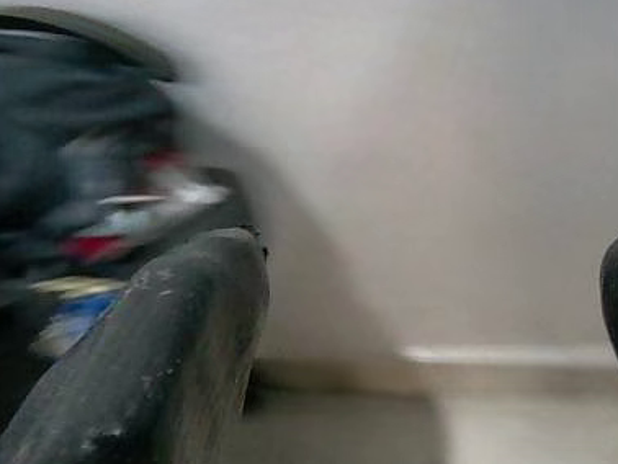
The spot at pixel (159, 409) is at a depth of 0.062 m.
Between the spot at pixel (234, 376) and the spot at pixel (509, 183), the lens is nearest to the spot at pixel (234, 376).
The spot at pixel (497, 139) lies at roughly 0.774 m from the camera.
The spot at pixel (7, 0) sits 0.851 m from the camera.
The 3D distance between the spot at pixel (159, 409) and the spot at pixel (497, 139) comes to 0.761 m.
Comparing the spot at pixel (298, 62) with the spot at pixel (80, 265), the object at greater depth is the spot at pixel (298, 62).
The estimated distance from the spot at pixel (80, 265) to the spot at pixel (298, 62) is 0.344 m.
